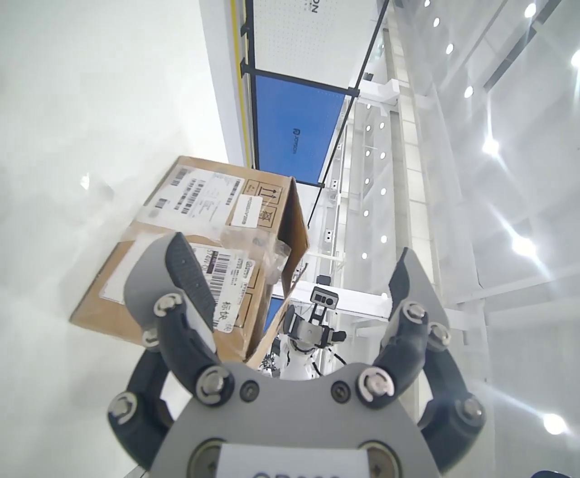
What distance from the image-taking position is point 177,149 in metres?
0.30

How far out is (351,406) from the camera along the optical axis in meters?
0.06

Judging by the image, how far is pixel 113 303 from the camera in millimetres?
191

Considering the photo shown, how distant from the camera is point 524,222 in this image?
3.44 meters

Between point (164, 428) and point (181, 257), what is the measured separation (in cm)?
6.5

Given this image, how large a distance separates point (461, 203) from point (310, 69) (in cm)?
461.9

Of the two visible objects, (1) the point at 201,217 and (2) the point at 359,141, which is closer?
(1) the point at 201,217

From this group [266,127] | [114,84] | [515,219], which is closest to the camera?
[114,84]

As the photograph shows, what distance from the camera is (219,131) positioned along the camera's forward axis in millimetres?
416

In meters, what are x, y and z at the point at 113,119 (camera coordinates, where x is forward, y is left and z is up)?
(0.188, 0.167, 0.110)

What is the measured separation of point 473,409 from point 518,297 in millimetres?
5024

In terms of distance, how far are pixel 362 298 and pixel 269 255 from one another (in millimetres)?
5654

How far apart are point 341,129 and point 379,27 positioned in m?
1.00

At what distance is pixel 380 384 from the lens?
5.7 cm

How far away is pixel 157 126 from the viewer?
0.810 ft

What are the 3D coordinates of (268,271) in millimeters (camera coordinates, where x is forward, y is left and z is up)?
(232, 28, -35)

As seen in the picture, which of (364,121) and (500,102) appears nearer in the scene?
(500,102)

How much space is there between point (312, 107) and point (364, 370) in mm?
2727

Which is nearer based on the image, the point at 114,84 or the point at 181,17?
the point at 114,84

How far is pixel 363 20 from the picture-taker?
1.60 m

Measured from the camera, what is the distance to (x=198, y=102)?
0.32 m

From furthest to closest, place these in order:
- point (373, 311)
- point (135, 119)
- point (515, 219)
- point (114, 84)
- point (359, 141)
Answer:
point (359, 141), point (373, 311), point (515, 219), point (135, 119), point (114, 84)

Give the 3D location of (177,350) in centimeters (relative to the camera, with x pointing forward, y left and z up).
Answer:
(6.9, 3.8, -3.6)
